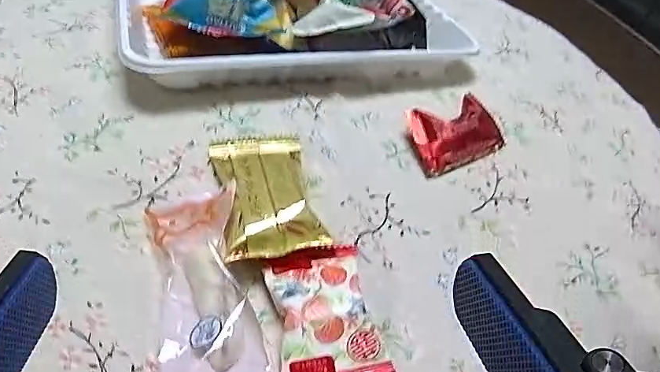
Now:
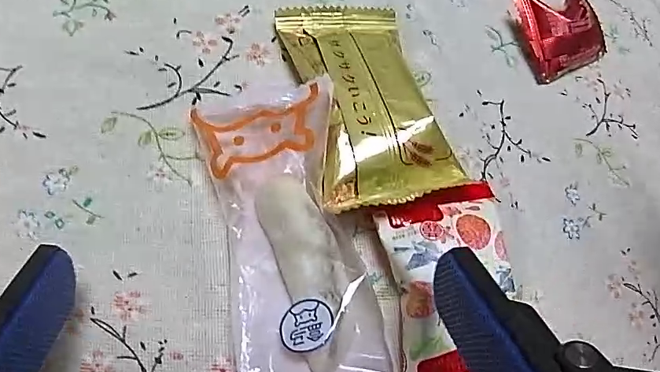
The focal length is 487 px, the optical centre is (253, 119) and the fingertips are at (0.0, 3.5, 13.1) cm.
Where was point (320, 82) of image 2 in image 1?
[229, 185]
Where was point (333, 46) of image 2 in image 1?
[243, 163]
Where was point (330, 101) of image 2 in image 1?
[232, 196]
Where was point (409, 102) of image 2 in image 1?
[291, 196]
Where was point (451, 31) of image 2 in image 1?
[349, 147]
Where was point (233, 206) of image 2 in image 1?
[168, 263]
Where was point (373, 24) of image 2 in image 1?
[280, 147]
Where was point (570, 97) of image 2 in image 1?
[459, 184]
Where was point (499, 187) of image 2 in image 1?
[371, 252]
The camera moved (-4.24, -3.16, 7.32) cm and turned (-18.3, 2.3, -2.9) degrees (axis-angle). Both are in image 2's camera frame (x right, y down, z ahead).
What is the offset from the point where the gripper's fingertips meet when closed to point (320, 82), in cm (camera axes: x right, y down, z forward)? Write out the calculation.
Match in image 1: (229, 185)
Lens distortion: small
Without the rotation = (229, 185) rotated by (18.3, -2.3, 2.9) degrees = (210, 26)
Disparity in x = 210 − 320 = -110 px
Pixels from centre = 210 − 253 = -43 px
Depth = (focal length × move right − pixels from centre × move ahead) / disparity = (487 × (-4.24) − (-43) × 7.32) / (-110) = (-2064.88 − (-314.76)) / (-110) = -1750.12 / (-110) = 15.9 cm
Right of the camera = (x − centre x) × depth / focal length = (320 − 253) × 15.9 / 487 = 2.2 cm
Down from the camera = (y − centre y) × depth / focal length = (82 − 119) × 15.9 / 487 = -1.2 cm
From the fingertips = (right, down, depth) − fingertips = (2.2, -1.2, 15.9) − (0.0, 3.5, 13.1) = (2.2, -4.7, 2.8) cm
Between the fingers? no
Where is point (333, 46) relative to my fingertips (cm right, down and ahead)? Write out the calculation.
Match in image 1: (243, 163)
Lens distortion: small
Without the rotation = (243, 163) rotated by (18.3, -2.3, 2.9) degrees = (225, 4)
Disparity in x = 225 − 333 = -108 px
Pixels from centre = 225 − 253 = -28 px
Depth = (focal length × move right − pixels from centre × move ahead) / disparity = (487 × (-4.24) − (-28) × 7.32) / (-108) = (-2064.88 − (-204.96)) / (-108) = -1859.92 / (-108) = 17.2 cm
Right of the camera = (x − centre x) × depth / focal length = (333 − 253) × 17.2 / 487 = 2.8 cm
Down from the camera = (y − centre y) × depth / focal length = (46 − 119) × 17.2 / 487 = -2.6 cm
From the fingertips = (right, down, depth) − fingertips = (2.8, -2.6, 17.2) − (0.0, 3.5, 13.1) = (2.8, -6.1, 4.1) cm
Between the fingers? no
